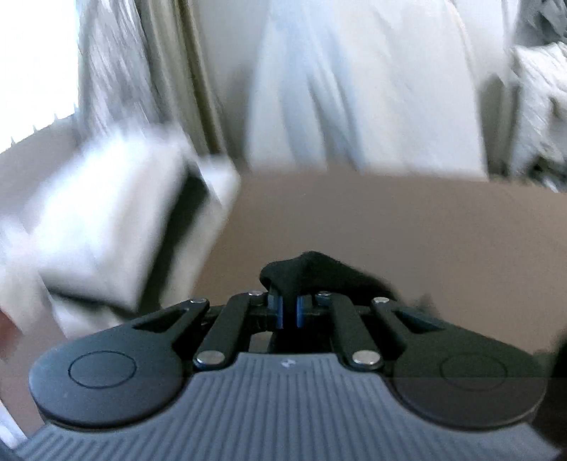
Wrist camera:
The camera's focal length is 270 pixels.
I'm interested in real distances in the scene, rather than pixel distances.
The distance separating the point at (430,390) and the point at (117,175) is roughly 42.7 centimetres.
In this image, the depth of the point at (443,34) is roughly 56.5 centimetres.
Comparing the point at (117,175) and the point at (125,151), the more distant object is the point at (125,151).
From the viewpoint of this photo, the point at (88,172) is 37.4 centimetres away.
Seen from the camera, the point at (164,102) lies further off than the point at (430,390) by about 90.9 centimetres.
